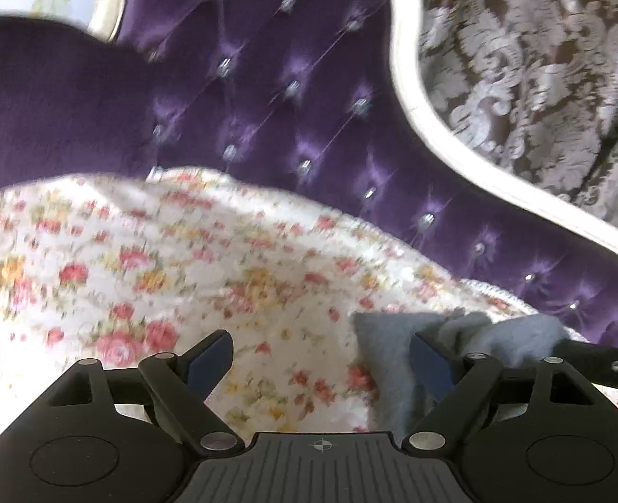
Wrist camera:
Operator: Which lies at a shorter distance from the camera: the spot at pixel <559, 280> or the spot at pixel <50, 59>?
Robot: spot at pixel <50, 59>
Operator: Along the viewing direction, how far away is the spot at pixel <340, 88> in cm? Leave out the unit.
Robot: 45.2
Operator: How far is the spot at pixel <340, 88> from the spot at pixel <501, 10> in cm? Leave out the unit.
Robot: 28.1
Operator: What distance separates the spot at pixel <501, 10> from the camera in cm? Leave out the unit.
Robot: 37.0
